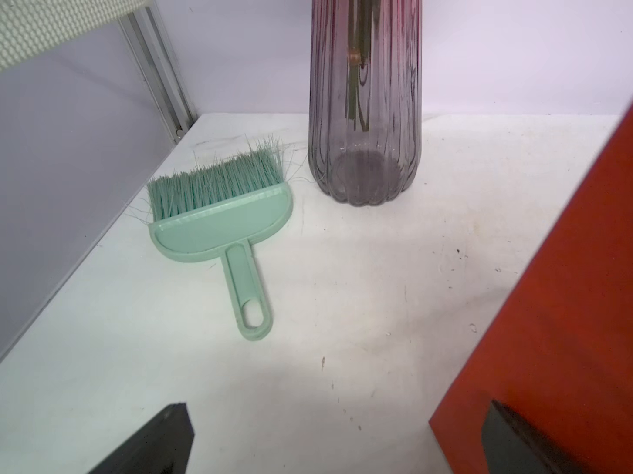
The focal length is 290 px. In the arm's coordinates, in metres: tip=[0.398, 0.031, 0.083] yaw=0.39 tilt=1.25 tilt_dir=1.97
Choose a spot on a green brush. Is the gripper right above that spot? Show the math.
Green brush: at (217, 216)
Where the gripper would land: (354, 470)
Offset right in the image ≈ -0.116 m
Offset up in the image ≈ 0.174 m
Image right, in the arm's axes = (cos(yaw), sin(yaw)) = (cos(0.39), sin(0.39)) = (0.925, 0.380)
Image up, in the arm's axes = (-sin(yaw), cos(yaw)) = (-0.380, 0.925)
Move = offset right · image right + offset up · image up = -0.116 · (0.925, 0.380) + 0.174 · (-0.380, 0.925) = (-0.173, 0.117) m
Target = tip + move = (0.398, 0.031) + (-0.173, 0.117) = (0.225, 0.148) m
Distance to move = √((-0.173)² + 0.117²) = 0.209 m
Lined up (within 0.02 m)? 0.209 ≥ 0.02, so no
